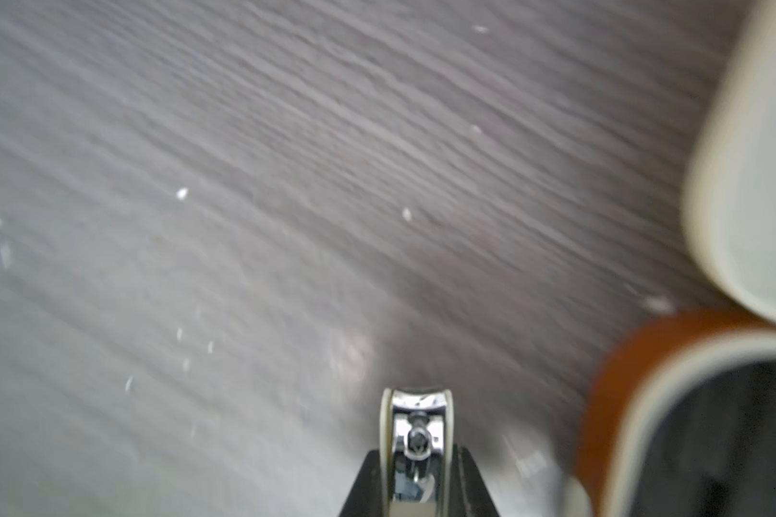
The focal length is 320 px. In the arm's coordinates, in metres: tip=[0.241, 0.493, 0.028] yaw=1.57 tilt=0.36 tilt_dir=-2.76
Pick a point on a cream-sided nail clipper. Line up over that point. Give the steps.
Cream-sided nail clipper: at (416, 433)
Going straight down, the gripper lands at: (429, 462)
Error right in the picture ≈ -0.001 m
Error up in the picture ≈ 0.019 m
Picture right, in the arm's axes = (cos(yaw), sin(yaw)) = (cos(1.57), sin(1.57)) = (0.001, 1.000)
Picture up, in the arm's axes = (-sin(yaw), cos(yaw)) = (-1.000, 0.001)
Move = error right * picture right + error up * picture up = -0.001 * (0.001, 1.000) + 0.019 * (-1.000, 0.001) = (-0.019, -0.001) m
New position = tip + move = (0.241, 0.493) + (-0.019, -0.001) = (0.222, 0.492) m
Length of the move = sqrt((-0.019)^2 + (-0.001)^2) = 0.019 m
Already lined up (within 0.02 m)? 0.019 < 0.02, so yes
